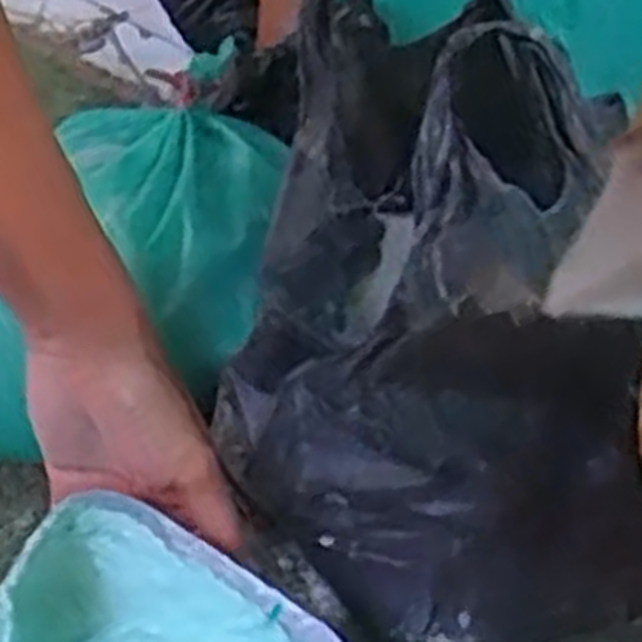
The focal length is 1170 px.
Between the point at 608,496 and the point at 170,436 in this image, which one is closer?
the point at 170,436

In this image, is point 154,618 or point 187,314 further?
point 187,314

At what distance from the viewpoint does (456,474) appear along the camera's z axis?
466 millimetres

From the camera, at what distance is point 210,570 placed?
1.469ft

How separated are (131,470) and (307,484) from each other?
3.26 inches

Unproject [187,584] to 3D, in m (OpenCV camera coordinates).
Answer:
(-0.052, 0.103, 0.452)

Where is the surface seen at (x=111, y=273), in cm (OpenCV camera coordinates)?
(-7.9, -1.8, 43.9)

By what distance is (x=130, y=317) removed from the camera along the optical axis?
1.462 feet

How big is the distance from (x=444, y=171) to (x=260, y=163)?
132 millimetres

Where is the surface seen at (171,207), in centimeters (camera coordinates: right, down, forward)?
(-7.2, -5.4, 56.2)

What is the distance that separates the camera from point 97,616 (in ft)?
1.519

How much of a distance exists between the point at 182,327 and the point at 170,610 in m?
0.143

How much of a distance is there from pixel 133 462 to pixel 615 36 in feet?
1.057

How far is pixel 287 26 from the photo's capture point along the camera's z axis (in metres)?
0.736

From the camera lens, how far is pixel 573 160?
0.488 meters

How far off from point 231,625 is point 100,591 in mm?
55

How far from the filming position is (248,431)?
1.687 feet

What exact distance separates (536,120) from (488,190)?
69mm

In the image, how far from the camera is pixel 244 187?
59.7 centimetres

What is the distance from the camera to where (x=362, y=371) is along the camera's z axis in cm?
46.5
